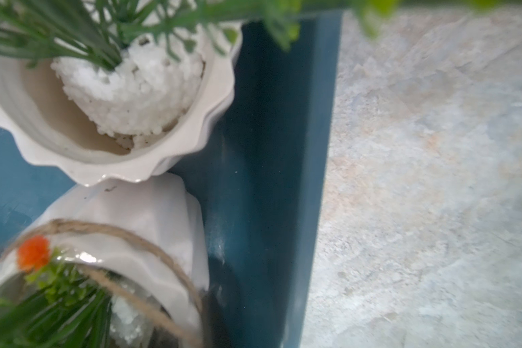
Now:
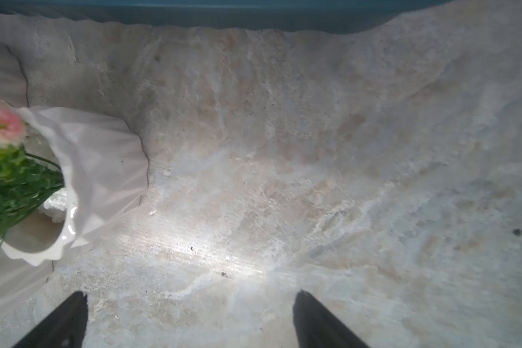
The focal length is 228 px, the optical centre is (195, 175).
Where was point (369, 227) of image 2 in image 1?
out of view
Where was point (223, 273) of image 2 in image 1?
out of view
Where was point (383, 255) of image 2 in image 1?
out of view
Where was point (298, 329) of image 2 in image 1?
moved
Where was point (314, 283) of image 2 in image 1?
out of view
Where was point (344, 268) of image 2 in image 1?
out of view
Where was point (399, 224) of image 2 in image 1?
out of view
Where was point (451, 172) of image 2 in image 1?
out of view
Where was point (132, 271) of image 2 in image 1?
out of view
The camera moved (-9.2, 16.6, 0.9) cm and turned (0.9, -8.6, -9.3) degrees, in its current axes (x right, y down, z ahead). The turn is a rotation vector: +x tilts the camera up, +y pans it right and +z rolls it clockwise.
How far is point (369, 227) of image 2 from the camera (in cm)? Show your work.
Match in image 1: out of view, so can't triangulate
Depth ~ 16.1 cm
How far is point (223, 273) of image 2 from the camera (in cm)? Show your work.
Match in image 1: out of view, so can't triangulate
Depth ~ 19.7 cm
